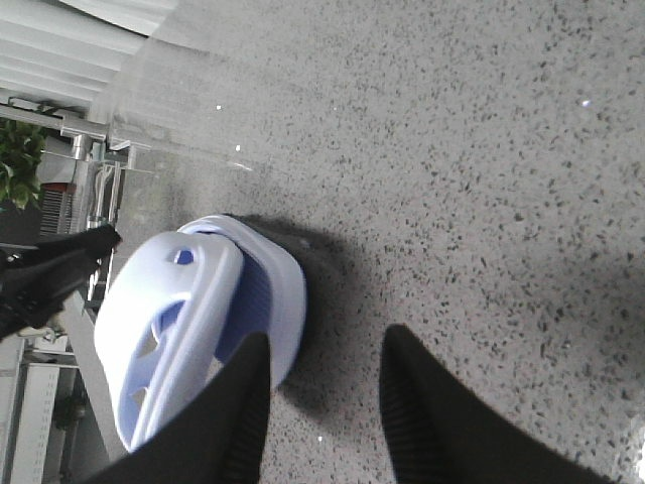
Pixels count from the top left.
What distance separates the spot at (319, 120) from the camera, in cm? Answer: 31.3 cm
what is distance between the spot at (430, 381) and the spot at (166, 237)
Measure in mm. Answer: 228 mm
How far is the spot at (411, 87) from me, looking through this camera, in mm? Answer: 241 mm
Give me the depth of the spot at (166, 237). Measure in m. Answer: 0.285 m
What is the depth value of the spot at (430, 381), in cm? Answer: 8.7 cm
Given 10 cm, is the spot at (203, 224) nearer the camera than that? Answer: no
